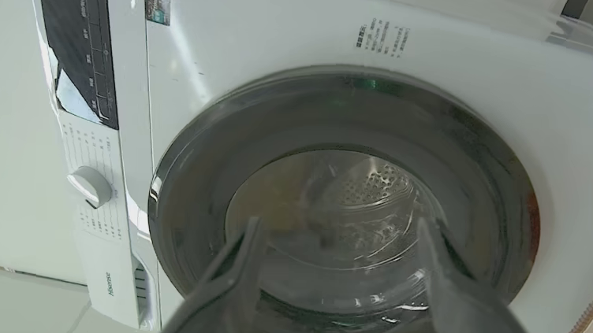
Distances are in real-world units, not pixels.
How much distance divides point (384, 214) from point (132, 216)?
0.351 metres

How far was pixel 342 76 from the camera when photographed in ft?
1.215

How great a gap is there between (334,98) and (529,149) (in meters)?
0.234

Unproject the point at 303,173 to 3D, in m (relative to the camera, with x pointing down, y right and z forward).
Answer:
(0.009, 0.009, 0.521)

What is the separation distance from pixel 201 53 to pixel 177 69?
34 millimetres

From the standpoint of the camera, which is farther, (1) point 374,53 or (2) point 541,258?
(2) point 541,258

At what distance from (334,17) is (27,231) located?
1473 millimetres

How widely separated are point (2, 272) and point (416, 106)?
170.7 centimetres

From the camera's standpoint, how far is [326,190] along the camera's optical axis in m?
0.539

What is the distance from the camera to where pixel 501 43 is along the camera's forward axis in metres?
0.372

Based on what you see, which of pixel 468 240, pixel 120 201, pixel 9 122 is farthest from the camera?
pixel 9 122

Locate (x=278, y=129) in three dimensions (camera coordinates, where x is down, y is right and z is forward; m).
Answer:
(-0.038, -0.018, 0.416)

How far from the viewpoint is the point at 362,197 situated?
1.776ft

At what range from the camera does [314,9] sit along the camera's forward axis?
1.254 ft

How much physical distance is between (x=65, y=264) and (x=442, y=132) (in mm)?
1547

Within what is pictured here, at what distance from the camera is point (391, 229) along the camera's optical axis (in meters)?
0.566

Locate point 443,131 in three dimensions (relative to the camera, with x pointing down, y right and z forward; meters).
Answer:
(-0.035, 0.147, 0.384)

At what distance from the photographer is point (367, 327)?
0.594 meters

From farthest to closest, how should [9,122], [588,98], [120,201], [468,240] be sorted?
[9,122] > [120,201] > [468,240] > [588,98]

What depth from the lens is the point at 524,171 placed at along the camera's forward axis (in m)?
0.391

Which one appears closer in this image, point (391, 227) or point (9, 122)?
point (391, 227)

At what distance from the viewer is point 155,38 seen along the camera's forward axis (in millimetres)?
421

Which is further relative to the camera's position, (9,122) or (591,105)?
(9,122)
